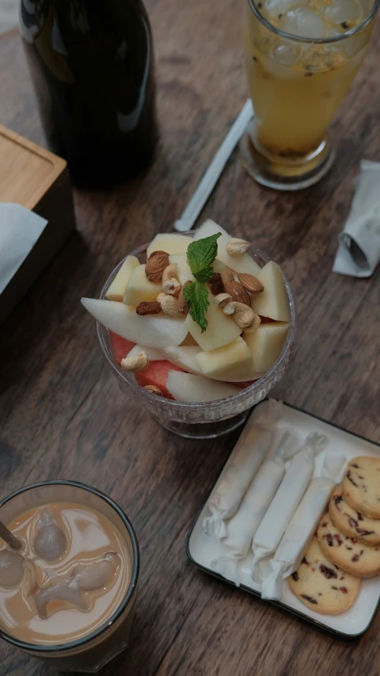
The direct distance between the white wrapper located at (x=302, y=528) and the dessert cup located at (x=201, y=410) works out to 9.9 centimetres.
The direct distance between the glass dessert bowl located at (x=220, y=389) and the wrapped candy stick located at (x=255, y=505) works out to 8.3 centimetres.
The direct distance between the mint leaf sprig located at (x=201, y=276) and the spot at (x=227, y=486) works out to 14.1 centimetres.
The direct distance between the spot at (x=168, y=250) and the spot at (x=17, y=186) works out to 12.3 centimetres.
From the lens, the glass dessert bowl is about 66.9 centimetres away.
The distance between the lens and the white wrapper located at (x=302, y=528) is 68.4 centimetres.
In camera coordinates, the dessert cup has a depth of 66.7 centimetres.
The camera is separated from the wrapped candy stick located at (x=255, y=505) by 69.6 centimetres.
